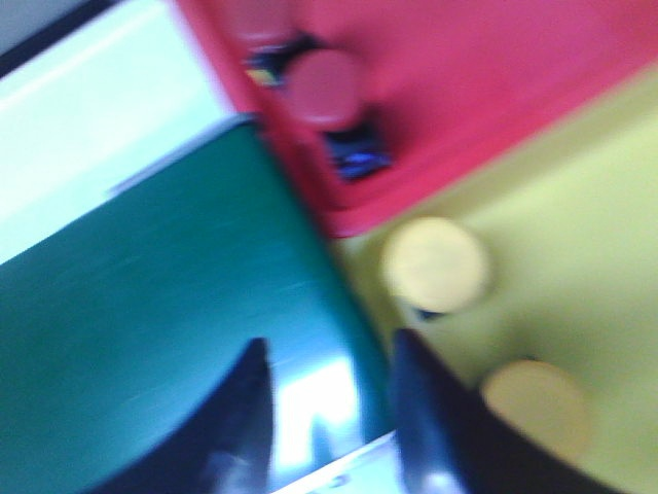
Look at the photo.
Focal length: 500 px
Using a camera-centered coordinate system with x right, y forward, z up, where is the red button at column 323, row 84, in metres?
-0.001, 0.222, 0.066
